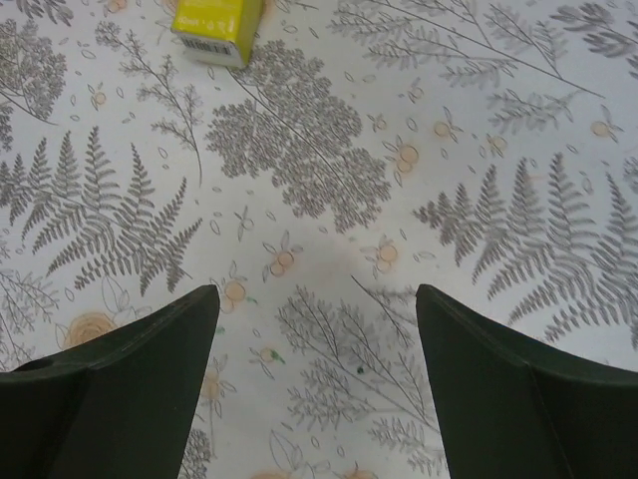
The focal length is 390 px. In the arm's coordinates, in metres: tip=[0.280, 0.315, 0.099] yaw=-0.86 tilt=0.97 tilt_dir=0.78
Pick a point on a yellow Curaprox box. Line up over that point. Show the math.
Yellow Curaprox box: at (215, 29)
Where the gripper would land: (333, 290)
Offset right in the picture ~ -0.060 m
Offset up in the picture ~ 0.142 m
Picture right, in the arm's axes = (cos(yaw), sin(yaw)) = (cos(-0.86), sin(-0.86)) = (0.652, -0.758)
Picture up, in the arm's axes = (-sin(yaw), cos(yaw)) = (0.758, 0.652)
Move = offset right * picture right + offset up * picture up = -0.060 * (0.652, -0.758) + 0.142 * (0.758, 0.652) = (0.069, 0.138) m
Target = tip + move = (0.280, 0.315) + (0.069, 0.138) = (0.349, 0.453) m
Distance to move = sqrt(0.069**2 + 0.138**2) = 0.154 m
Lined up already (within 0.02 m)? 0.154 >= 0.02, so no
